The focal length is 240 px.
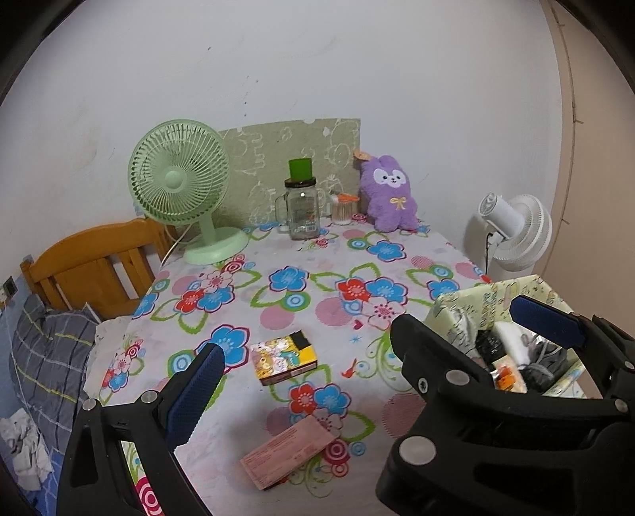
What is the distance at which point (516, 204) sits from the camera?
629 millimetres

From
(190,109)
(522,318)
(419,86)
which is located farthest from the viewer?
(419,86)

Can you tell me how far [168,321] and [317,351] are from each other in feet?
0.88

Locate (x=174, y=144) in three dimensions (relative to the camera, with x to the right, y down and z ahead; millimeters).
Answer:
(-257, -236, 329)

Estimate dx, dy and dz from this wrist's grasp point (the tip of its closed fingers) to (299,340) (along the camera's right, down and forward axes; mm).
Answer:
(-25, 44, 165)

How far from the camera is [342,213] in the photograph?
2.049 ft

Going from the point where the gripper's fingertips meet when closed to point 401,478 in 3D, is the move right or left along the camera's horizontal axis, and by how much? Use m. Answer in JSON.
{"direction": "right", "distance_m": 0.017}

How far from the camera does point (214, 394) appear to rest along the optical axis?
25.5 centimetres

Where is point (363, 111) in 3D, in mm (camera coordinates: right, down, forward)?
(118, -452, 546)

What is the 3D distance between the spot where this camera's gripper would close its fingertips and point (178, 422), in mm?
84

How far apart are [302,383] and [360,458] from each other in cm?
11.4

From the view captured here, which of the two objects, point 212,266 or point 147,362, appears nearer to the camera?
point 147,362

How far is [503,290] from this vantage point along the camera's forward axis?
0.24 meters

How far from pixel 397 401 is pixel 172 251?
66.9 centimetres

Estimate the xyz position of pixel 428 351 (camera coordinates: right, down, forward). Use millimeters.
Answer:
(39, 26, 79)

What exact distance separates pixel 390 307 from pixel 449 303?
14.0 centimetres

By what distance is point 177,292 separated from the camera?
43.1cm

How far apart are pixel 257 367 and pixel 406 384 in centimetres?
17.6

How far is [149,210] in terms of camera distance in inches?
15.46

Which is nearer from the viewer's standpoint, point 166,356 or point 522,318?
point 522,318

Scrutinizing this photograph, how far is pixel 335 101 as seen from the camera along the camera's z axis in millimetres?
523

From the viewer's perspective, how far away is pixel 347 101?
1.725 feet

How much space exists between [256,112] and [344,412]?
2.158 feet

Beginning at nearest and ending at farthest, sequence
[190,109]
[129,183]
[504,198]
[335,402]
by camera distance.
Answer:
[335,402], [129,183], [190,109], [504,198]

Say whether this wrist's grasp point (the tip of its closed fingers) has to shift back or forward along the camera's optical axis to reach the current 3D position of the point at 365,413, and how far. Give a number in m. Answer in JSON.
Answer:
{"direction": "forward", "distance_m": 0.101}

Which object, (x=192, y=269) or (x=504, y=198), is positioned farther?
(x=504, y=198)

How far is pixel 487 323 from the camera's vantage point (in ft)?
0.86
